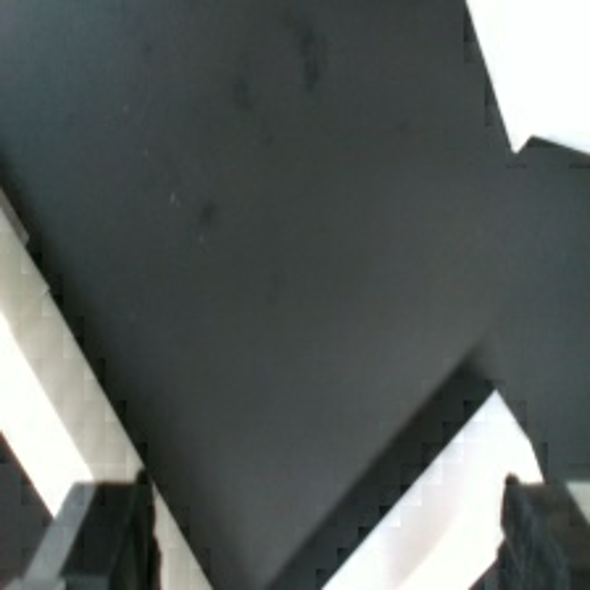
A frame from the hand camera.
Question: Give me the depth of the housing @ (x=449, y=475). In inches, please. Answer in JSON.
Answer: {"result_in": 8}

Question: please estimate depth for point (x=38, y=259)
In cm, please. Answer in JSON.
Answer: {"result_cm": 19}

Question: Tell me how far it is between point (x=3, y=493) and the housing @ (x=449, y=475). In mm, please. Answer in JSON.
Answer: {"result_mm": 218}

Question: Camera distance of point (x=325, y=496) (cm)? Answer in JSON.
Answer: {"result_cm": 21}

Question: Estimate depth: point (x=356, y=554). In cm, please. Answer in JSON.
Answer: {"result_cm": 22}

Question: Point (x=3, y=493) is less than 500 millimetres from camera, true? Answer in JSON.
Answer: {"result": true}

